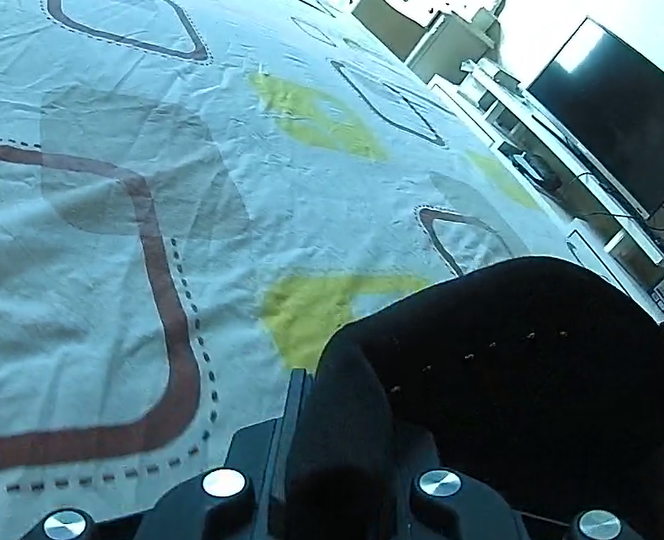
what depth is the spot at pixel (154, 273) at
Around 0.304 m.
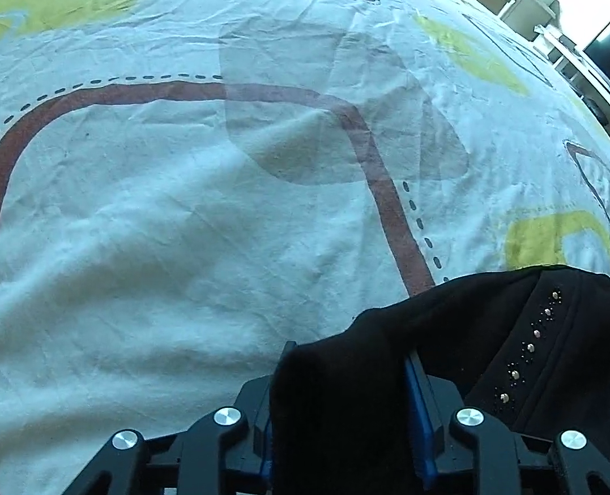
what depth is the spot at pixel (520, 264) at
Around 0.180 m.
